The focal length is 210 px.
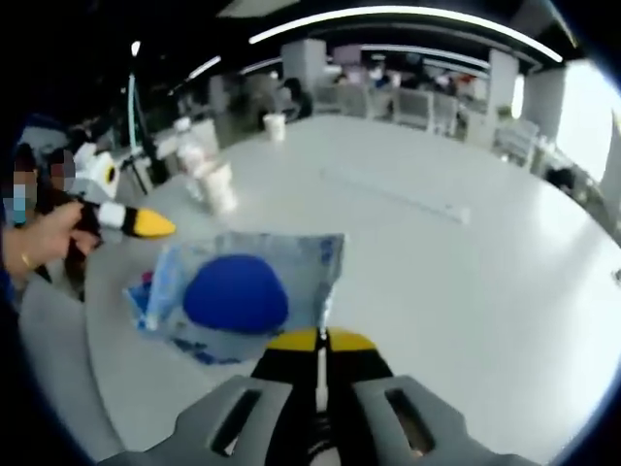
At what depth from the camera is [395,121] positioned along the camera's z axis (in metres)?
1.84

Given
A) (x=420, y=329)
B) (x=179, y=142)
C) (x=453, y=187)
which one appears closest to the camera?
(x=420, y=329)

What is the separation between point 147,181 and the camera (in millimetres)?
1236

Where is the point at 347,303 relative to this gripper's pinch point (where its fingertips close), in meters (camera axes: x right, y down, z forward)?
(0.018, 0.013, 0.075)

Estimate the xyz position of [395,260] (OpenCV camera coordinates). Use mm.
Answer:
(93, 29, 239)

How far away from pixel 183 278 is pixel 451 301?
0.989 ft

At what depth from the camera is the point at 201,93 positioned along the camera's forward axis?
3.46 m

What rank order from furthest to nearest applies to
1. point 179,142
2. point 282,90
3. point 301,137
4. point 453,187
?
point 282,90 > point 301,137 > point 453,187 > point 179,142

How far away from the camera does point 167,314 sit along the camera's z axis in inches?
6.66

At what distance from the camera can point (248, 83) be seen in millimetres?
3817

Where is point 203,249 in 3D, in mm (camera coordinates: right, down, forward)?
(-128, 15, 203)

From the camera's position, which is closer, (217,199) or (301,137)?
(217,199)

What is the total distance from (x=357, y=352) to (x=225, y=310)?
0.13 meters

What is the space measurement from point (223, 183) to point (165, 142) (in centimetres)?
165.6

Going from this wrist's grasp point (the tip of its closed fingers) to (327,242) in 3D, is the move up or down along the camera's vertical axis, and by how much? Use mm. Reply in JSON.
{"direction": "up", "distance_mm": 50}

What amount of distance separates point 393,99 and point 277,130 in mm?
1755

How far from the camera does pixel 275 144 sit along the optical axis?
1.982 ft

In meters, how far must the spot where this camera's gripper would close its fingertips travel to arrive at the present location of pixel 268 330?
0.06

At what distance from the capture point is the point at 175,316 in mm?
169

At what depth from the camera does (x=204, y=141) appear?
159.1cm

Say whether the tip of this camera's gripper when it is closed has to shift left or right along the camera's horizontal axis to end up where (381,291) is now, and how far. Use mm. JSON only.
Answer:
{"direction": "right", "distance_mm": 56}

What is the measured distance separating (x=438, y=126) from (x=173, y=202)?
239.7 cm

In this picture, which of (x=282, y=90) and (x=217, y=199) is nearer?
(x=217, y=199)

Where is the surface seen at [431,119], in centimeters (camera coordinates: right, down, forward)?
(109.4, -113.7, 156.2)

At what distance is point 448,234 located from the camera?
26.2cm

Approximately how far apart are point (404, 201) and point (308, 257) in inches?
9.00
